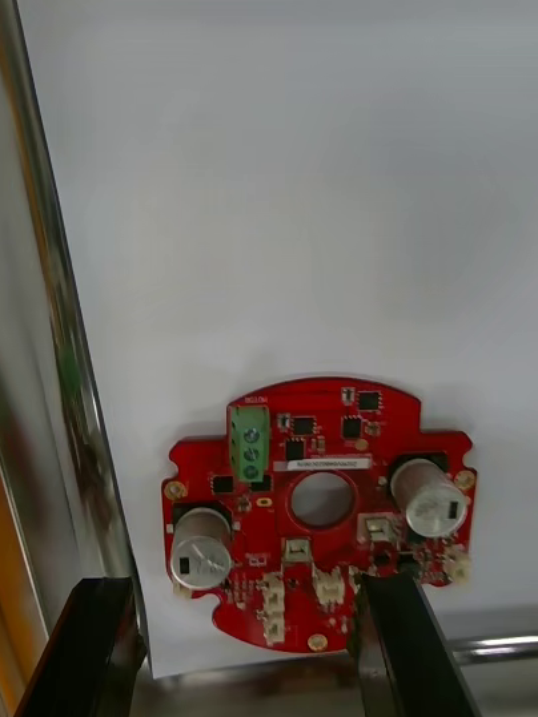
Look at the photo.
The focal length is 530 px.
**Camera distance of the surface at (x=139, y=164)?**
12 cm

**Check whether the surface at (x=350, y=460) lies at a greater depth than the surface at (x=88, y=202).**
yes

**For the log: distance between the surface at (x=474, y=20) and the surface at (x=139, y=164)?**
8 cm

